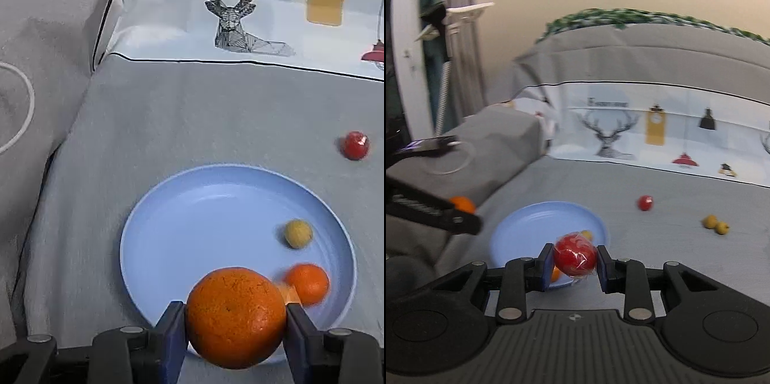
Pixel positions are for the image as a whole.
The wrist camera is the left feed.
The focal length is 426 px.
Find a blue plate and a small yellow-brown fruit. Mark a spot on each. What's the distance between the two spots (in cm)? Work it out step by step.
Blue plate: at (191, 223), depth ≈ 38.2 cm
Small yellow-brown fruit: at (298, 232), depth ≈ 37.3 cm
Gap in the image plane ≈ 9.6 cm
Depth gap = 38.2 - 37.3 = 0.9 cm
Straight-line distance = sqrt(gap in the image plane^2 + depth gap^2) = sqrt(9.6^2 + 0.9^2) = 9.6 cm
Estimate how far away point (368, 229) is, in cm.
41.6
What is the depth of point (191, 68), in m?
0.562
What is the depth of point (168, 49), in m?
0.590
